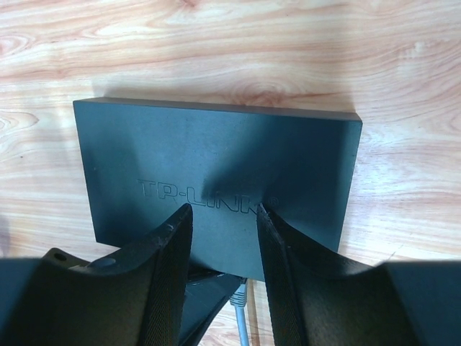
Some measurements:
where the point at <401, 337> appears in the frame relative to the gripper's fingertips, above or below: Below.
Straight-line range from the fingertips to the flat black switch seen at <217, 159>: 2.7 centimeters.
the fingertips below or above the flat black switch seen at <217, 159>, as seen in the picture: Below.
